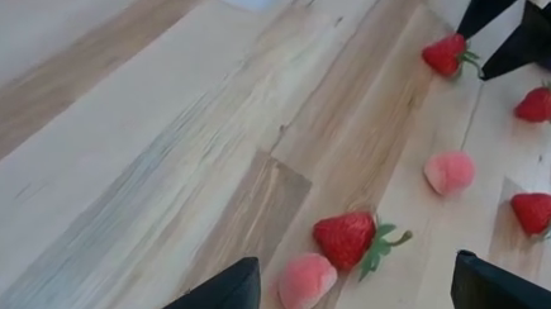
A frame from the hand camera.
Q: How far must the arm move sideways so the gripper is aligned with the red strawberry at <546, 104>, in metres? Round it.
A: Roughly 0.20 metres to the right for the red strawberry at <546, 104>.
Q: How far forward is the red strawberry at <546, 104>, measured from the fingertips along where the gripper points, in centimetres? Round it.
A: 28 centimetres forward.
